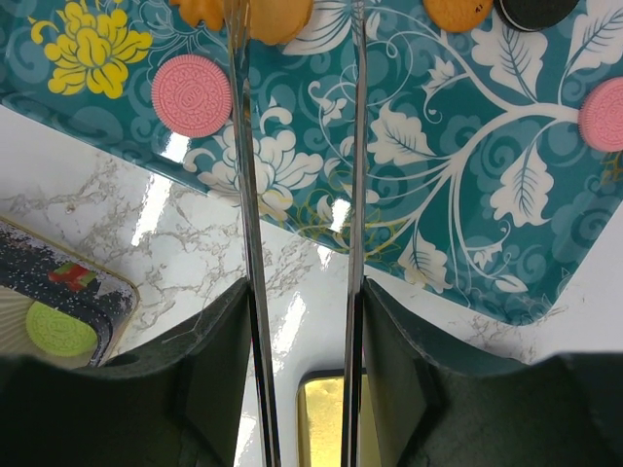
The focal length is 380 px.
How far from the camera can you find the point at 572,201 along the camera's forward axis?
25.3 centimetres

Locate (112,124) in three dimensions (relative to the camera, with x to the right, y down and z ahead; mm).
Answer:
(-114, -64, 219)

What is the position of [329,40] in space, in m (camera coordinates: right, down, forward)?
(0.011, -0.110, 0.215)

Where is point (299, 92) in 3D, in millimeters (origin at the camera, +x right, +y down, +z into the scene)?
(-6, -82, 222)

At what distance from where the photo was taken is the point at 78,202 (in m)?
0.233

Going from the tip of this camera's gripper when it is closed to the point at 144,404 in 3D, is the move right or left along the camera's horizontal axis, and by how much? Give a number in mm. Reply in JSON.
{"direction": "left", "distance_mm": 21}

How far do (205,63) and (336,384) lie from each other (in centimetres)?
22.4

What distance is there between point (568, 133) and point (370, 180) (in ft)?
0.427

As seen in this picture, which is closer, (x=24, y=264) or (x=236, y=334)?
(x=236, y=334)

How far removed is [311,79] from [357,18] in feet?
0.135

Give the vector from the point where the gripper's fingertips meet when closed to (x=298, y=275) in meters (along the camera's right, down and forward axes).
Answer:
(-0.006, 0.007, 0.107)

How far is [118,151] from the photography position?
0.211 metres

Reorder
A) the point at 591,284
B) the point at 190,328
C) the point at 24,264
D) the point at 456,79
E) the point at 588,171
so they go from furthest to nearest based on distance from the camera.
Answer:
the point at 591,284, the point at 588,171, the point at 456,79, the point at 24,264, the point at 190,328

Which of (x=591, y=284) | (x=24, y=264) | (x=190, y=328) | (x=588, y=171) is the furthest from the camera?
(x=591, y=284)

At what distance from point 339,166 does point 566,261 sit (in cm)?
16.8

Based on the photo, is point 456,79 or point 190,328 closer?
point 190,328

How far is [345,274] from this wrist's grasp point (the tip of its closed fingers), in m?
0.112

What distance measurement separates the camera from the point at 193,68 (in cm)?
21.0

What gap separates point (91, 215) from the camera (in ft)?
0.773

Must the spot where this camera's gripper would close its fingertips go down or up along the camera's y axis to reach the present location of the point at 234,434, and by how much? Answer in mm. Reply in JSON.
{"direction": "down", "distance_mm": 37}

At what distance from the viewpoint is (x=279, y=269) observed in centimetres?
25.4

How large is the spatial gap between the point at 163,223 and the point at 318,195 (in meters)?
0.100

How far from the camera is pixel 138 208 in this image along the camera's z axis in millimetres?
237

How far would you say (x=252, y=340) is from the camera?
0.132 m

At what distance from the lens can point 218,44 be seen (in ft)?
0.694

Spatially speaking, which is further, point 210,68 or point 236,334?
point 210,68

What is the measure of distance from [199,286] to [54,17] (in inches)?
6.78
